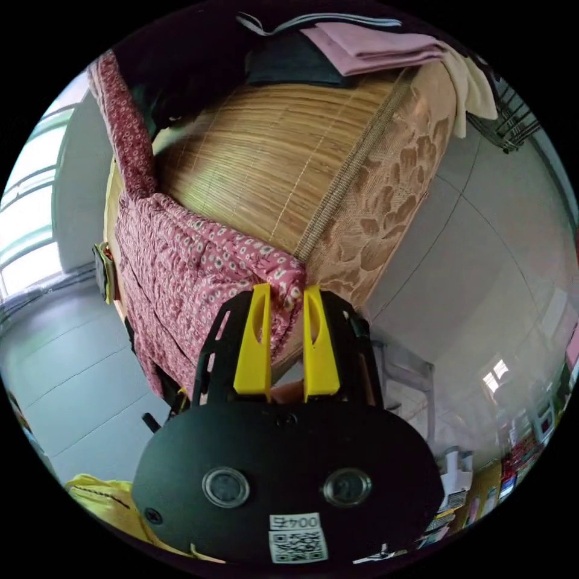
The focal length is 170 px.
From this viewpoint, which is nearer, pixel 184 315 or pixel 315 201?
pixel 315 201

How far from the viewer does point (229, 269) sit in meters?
0.183

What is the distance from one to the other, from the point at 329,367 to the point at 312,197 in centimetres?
15.7

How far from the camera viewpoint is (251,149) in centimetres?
16.5

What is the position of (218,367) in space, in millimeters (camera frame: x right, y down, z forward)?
(-32, 31, 66)

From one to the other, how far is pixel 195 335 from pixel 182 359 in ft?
0.418

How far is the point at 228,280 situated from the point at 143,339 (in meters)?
0.530

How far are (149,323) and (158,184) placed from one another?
375 mm

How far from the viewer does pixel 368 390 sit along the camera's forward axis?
5.9cm

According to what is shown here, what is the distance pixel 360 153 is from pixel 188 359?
17.55 inches

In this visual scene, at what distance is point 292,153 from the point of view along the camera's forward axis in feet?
0.486

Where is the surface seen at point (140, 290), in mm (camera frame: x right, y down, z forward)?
(-424, -16, 361)

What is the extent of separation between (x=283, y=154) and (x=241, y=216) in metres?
0.093

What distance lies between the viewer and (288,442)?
3.9cm

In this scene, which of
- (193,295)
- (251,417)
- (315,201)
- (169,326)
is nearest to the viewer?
(251,417)

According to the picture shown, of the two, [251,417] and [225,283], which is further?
[225,283]

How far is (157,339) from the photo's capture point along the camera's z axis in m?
0.397

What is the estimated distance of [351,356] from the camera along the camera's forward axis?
0.233 feet

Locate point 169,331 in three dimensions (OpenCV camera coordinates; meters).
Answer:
(-0.281, 0.081, 0.322)

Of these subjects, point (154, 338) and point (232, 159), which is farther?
point (154, 338)

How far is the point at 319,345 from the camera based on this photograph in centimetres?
7.6

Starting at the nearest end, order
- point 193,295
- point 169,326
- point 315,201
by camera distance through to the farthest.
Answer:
point 315,201, point 193,295, point 169,326

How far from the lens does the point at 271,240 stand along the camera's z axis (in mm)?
188
